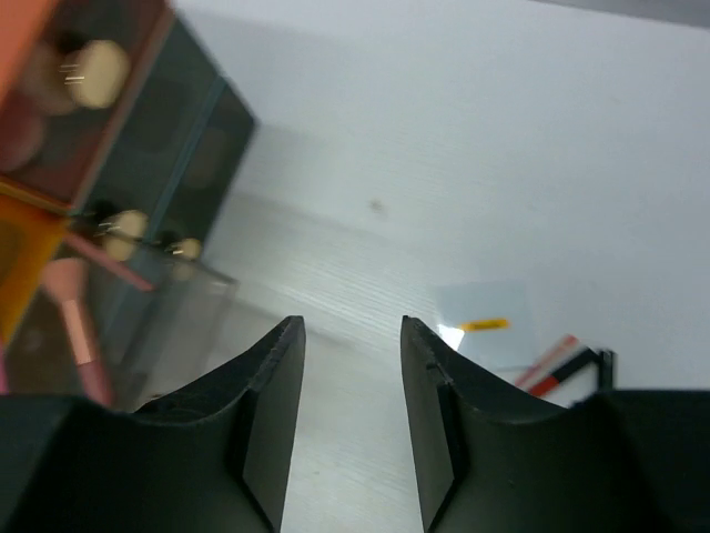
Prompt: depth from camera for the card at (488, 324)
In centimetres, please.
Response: 37.6 cm

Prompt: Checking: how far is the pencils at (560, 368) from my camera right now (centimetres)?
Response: 36.0 cm

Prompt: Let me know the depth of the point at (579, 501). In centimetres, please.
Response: 3.7 cm

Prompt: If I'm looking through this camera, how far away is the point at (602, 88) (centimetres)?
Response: 41.0 cm

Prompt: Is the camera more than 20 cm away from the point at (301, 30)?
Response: yep

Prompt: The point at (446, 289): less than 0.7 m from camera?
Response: yep

